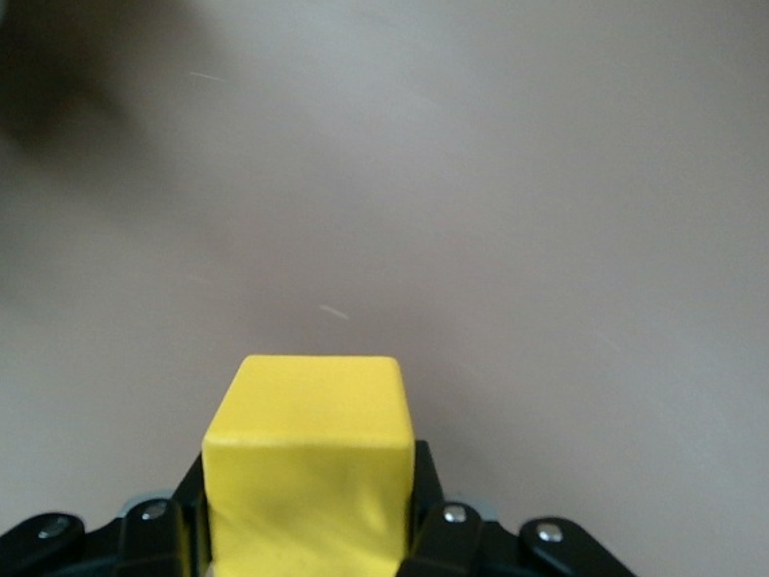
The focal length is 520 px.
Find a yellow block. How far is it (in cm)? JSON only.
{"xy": [308, 444], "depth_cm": 12.8}
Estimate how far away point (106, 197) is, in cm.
37.8
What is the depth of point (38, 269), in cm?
38.9
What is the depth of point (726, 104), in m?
0.33
